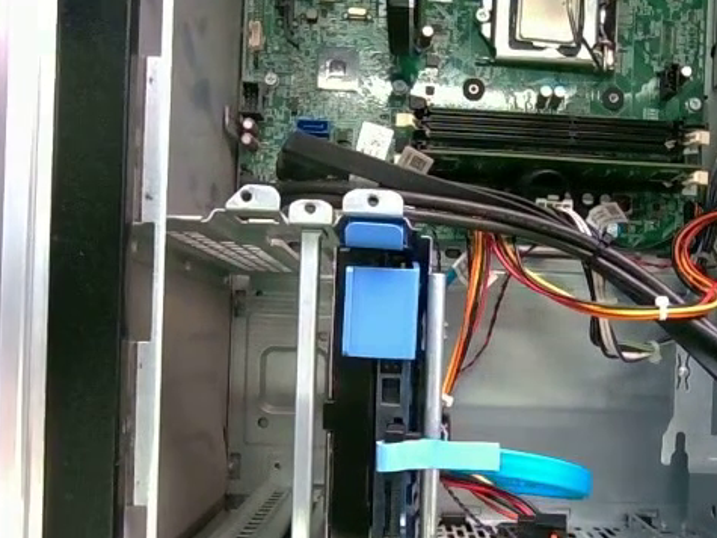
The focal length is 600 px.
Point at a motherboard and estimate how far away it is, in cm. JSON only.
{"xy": [550, 88], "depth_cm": 31.3}
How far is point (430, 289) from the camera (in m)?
0.183
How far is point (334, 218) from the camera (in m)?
0.174
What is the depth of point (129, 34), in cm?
15.1
